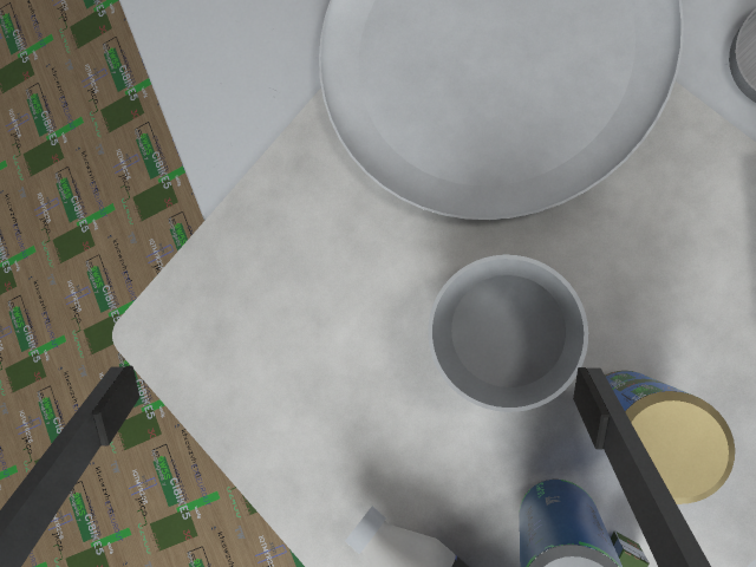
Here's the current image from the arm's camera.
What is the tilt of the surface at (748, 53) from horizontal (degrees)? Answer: 0
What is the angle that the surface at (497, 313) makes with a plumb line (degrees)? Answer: 90
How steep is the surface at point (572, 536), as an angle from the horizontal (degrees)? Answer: 90
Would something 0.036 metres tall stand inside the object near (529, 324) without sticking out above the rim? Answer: yes
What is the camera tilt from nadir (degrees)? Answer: 13
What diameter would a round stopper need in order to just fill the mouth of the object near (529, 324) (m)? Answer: 0.089
